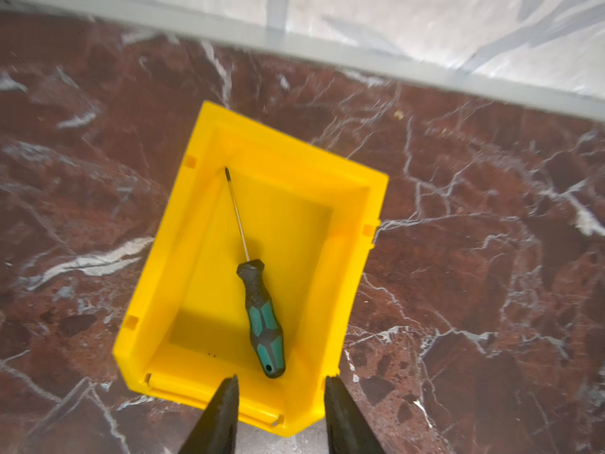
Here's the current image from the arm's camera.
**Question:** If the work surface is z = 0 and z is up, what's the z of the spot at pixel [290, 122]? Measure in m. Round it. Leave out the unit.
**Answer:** 0.00

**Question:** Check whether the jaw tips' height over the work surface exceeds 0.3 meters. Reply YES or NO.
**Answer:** NO.

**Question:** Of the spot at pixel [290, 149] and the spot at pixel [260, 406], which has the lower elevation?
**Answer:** spot at pixel [260, 406]

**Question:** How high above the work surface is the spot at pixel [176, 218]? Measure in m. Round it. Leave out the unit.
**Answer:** 0.08

